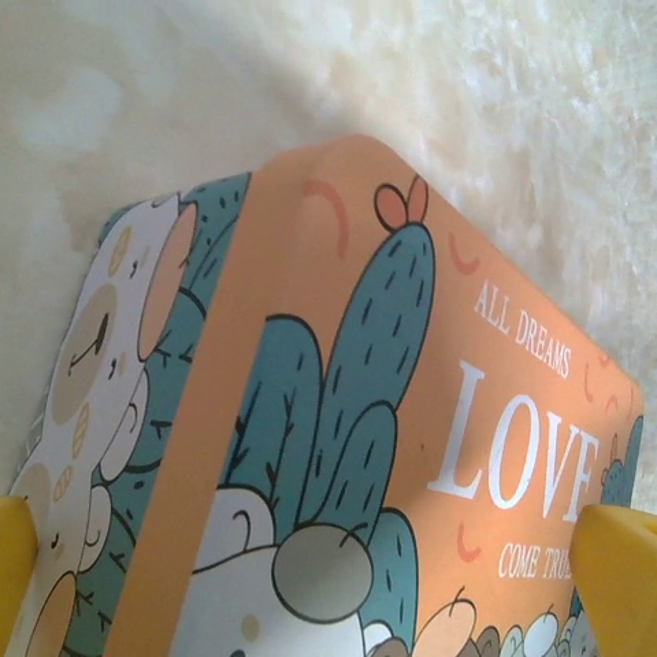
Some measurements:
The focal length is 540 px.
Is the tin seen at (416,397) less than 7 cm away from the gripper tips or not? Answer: yes
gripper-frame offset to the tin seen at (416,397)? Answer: right by 1.9 cm, up by 2.3 cm, forward by 0.7 cm
